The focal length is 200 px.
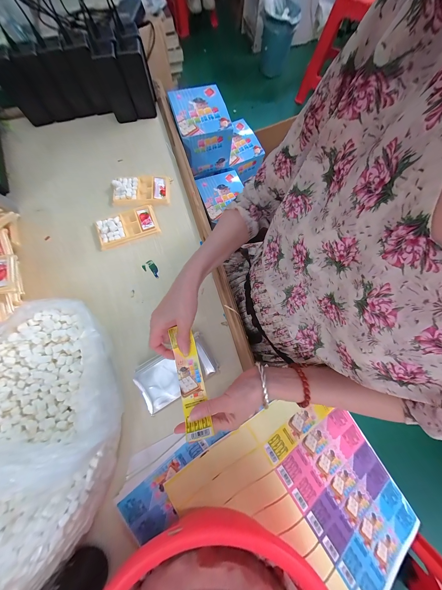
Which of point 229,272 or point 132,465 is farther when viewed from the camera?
point 229,272

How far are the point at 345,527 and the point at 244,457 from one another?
20.1 centimetres

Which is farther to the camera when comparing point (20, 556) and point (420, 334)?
point (20, 556)

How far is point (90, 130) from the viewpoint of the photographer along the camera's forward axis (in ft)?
1.79

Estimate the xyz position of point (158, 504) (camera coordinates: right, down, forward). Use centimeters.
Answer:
(-10.5, 35.3, 33.9)

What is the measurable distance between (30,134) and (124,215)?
375 millimetres

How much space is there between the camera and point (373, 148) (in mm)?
155

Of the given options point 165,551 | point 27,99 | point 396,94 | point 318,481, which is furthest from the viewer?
point 27,99

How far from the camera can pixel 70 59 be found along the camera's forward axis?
44.0 centimetres

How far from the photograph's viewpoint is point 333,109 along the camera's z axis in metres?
0.18

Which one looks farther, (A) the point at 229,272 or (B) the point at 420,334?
(A) the point at 229,272

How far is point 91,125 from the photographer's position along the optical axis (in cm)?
54.7

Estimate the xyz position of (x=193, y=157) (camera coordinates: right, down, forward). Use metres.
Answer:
(-0.079, -0.400, 0.588)

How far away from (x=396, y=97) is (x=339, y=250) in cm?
11.5

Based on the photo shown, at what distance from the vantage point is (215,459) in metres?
0.36

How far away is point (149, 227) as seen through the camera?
1.524ft

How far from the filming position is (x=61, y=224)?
1.631 ft

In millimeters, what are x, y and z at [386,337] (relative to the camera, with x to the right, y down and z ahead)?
(146, 37, 177)

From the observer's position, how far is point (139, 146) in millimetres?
580

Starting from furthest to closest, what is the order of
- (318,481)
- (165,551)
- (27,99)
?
(27,99), (318,481), (165,551)

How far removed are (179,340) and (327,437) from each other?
0.33 metres

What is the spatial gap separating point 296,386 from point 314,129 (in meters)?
0.31

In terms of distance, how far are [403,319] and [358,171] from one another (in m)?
0.13
